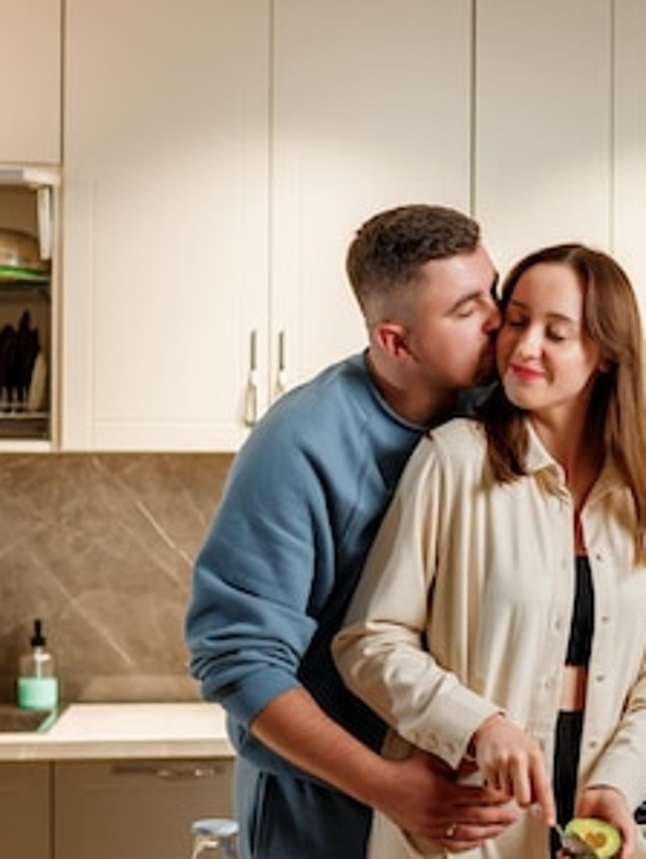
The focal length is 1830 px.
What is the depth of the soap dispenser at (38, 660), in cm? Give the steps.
Opposite edges: (38, 619), (38, 712)
Physical span ≈ 20.6 cm
Span in pixels = 712 − 619 = 93 px
Distance = focal length × physical span ÷ span in pixels = 1830 × 20.6 ÷ 93 = 405.4 cm
